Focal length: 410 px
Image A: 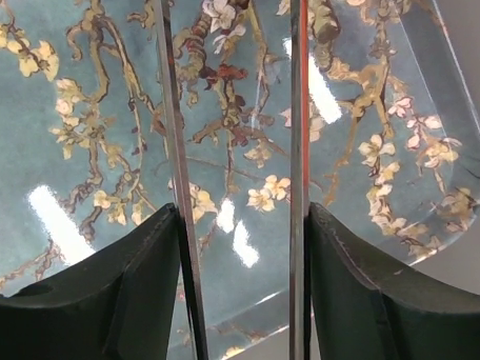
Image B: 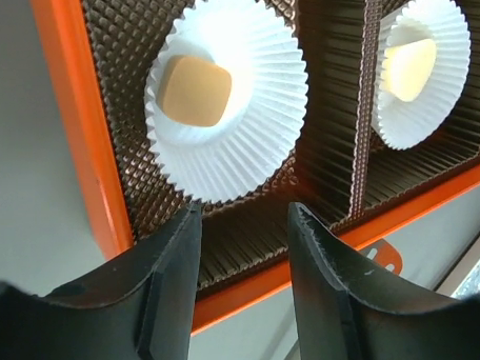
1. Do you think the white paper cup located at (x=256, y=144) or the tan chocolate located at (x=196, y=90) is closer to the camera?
The tan chocolate.
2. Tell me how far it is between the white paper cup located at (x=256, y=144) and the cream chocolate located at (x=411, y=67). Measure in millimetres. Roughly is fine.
92 mm.
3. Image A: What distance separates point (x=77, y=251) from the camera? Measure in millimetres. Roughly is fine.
218 mm.
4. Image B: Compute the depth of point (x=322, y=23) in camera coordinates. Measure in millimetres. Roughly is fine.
167 mm.
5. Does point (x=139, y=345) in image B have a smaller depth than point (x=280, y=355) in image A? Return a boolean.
True
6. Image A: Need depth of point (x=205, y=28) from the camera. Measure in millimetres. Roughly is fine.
194 mm.
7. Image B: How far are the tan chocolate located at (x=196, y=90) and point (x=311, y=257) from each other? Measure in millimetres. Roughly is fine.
81 mm.
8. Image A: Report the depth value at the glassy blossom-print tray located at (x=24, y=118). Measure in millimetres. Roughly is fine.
198 mm.
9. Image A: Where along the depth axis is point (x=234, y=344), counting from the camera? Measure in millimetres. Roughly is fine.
229 mm.
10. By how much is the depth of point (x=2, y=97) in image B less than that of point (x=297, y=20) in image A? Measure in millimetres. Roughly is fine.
58 mm.
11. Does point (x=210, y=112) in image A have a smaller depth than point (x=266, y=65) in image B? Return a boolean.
False
